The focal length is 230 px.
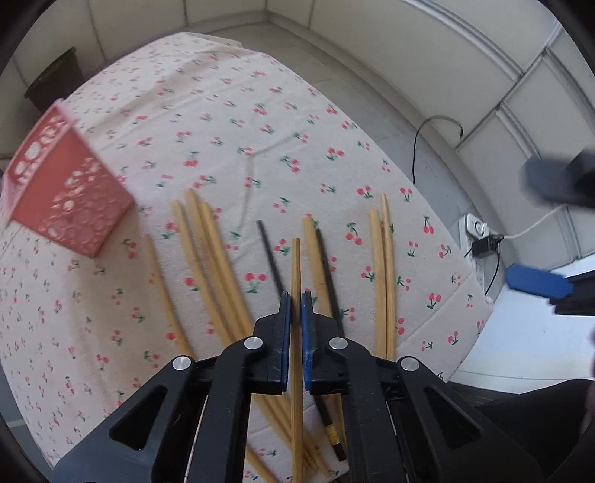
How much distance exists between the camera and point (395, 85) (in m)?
0.534

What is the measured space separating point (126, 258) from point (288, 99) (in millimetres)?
221

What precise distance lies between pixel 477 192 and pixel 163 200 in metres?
0.719

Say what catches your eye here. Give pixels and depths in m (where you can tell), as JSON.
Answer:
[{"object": "pink perforated basket", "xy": [70, 197]}, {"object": "single bamboo chopstick", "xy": [295, 267], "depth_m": 0.147}]

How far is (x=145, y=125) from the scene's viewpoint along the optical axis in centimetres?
18.4

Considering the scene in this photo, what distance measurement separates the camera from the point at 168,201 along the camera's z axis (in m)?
0.163

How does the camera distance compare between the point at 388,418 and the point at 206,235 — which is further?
the point at 206,235

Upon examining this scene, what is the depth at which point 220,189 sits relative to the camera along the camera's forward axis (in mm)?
172

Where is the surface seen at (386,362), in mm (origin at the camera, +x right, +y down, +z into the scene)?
(33, 45, 73)

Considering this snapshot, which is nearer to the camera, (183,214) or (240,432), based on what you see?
(240,432)

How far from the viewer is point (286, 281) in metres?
0.158

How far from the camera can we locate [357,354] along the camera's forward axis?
0.238 ft

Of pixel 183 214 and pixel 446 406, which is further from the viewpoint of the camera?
pixel 183 214

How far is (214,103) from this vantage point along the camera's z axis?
0.201 meters

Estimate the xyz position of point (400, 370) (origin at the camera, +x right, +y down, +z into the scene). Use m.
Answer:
(0.035, 0.043, 0.063)

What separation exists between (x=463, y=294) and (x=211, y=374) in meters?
0.215

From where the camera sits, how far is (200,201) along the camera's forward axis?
0.166m

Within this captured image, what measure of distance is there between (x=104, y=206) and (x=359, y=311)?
0.692ft
